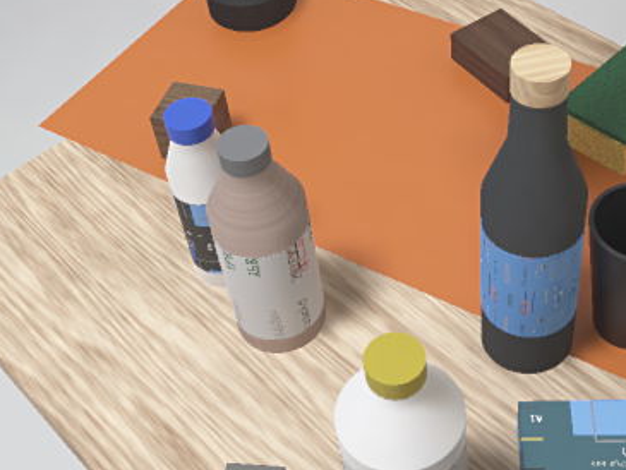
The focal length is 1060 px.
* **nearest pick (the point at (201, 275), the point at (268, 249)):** the point at (268, 249)
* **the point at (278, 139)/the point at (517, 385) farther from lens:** the point at (278, 139)
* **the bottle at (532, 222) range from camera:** 57 cm
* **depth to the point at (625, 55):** 80 cm
